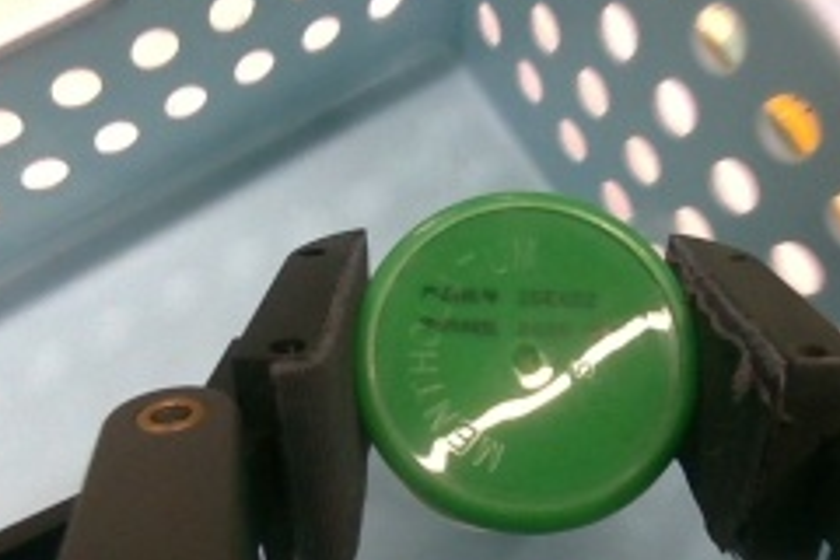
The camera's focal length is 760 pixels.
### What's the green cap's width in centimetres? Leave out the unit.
3.5

